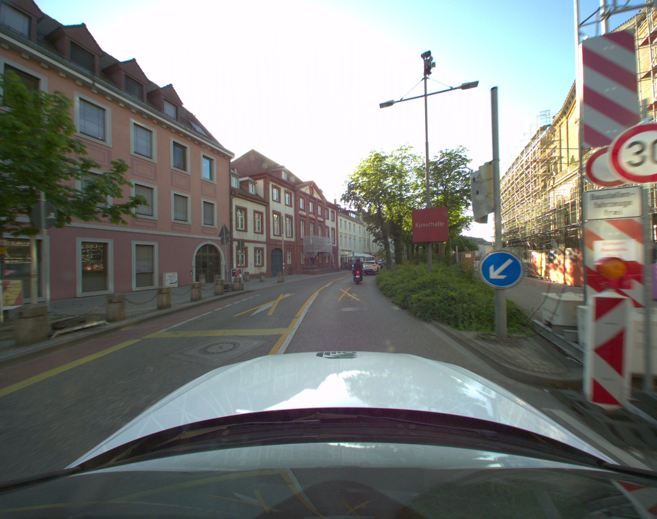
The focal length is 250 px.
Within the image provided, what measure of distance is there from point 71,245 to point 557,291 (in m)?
18.5

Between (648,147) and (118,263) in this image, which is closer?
(648,147)

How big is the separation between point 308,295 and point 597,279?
9.19 metres

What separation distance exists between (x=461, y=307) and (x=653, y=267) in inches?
342

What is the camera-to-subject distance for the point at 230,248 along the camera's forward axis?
2159 cm

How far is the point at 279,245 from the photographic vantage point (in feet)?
92.4

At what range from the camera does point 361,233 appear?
5761cm

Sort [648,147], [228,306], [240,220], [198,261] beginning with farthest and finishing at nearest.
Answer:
[240,220]
[198,261]
[228,306]
[648,147]

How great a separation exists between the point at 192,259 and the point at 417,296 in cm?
1706

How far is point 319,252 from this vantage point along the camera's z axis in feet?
109

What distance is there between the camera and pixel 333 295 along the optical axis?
10866 millimetres

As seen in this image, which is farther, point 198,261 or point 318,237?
point 318,237

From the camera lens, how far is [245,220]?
927 inches

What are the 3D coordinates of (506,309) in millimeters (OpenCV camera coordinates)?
(3782, 1109, 5350)

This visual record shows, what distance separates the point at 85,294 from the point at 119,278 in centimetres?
163

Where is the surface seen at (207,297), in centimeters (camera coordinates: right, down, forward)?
(-571, 176, 1117)

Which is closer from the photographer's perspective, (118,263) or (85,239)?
(85,239)

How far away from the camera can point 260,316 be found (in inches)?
276

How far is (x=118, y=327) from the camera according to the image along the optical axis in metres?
6.06

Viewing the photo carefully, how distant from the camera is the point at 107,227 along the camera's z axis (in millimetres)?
13379

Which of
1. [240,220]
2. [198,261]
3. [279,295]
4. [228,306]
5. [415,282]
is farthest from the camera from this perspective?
[240,220]

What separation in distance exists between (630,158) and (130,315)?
1055cm

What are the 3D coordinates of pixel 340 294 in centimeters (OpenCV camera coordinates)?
(35, 161, 1113)
